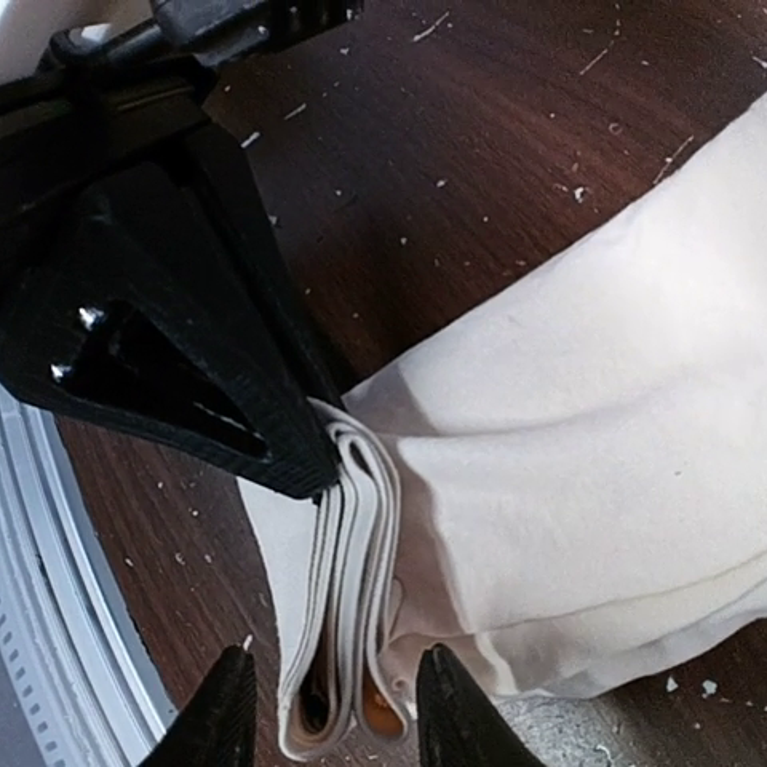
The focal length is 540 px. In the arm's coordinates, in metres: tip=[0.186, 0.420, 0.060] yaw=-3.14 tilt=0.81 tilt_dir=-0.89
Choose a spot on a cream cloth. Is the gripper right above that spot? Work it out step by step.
Cream cloth: at (604, 446)
Where the gripper would land: (387, 644)
Error right in the picture ≈ 0.045 m
Error up in the picture ≈ 0.041 m
Picture right, in the arm's axes = (cos(yaw), sin(yaw)) = (cos(-3.14), sin(-3.14)) = (-1.000, -0.002)
Picture up, in the arm's axes = (-sin(yaw), cos(yaw)) = (0.002, -1.000)
Move = error right × picture right + error up × picture up = 0.045 × (-1.000, -0.002) + 0.041 × (0.002, -1.000) = (-0.045, -0.041) m
Target = tip + move = (0.186, 0.420) + (-0.045, -0.041) = (0.141, 0.379) m
Distance to move = √((-0.045)² + (-0.041)²) = 0.061 m
Lined up (within 0.02 m)? 0.061 ≥ 0.02, so no
